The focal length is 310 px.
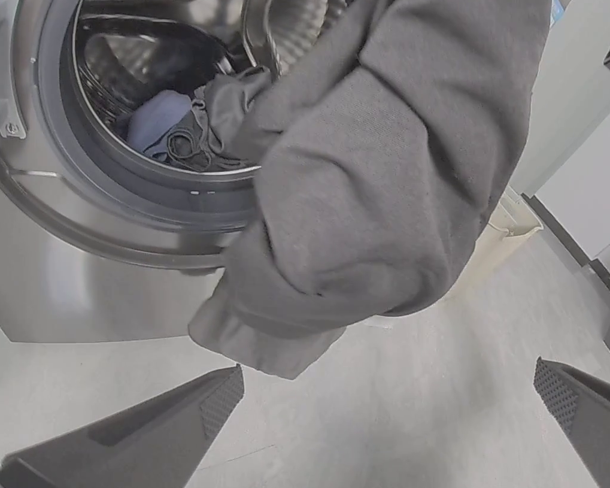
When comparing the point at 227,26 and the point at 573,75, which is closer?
the point at 227,26

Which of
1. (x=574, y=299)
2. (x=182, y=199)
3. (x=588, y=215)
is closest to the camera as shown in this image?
(x=182, y=199)

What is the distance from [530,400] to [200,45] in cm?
122.0

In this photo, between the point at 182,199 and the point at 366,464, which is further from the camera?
the point at 366,464

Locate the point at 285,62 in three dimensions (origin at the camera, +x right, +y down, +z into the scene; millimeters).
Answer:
(-48, -327, 519)

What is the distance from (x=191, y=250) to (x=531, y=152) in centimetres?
191.9

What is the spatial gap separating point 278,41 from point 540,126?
5.106 feet

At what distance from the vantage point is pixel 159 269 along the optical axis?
38.5cm

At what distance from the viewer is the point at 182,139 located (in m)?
0.39

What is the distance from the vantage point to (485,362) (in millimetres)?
797

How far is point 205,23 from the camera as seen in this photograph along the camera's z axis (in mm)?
413

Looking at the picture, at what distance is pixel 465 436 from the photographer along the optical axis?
619 mm

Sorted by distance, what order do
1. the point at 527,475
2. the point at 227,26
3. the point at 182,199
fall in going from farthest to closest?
1. the point at 527,475
2. the point at 227,26
3. the point at 182,199

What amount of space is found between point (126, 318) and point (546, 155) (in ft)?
7.27

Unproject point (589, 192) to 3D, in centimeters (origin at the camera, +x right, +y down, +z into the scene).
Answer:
(195.5, -32.6, 155.4)

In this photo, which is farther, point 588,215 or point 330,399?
point 588,215

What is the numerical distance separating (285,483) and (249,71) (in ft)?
2.16

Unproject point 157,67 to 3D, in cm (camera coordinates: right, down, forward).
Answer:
(-25.7, -27.9, 46.1)

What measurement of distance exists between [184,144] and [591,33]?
1626 mm

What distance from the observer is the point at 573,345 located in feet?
3.38

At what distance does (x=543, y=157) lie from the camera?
156.9 cm

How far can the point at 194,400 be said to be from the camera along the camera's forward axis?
82 millimetres

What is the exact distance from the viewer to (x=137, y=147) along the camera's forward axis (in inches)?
14.84
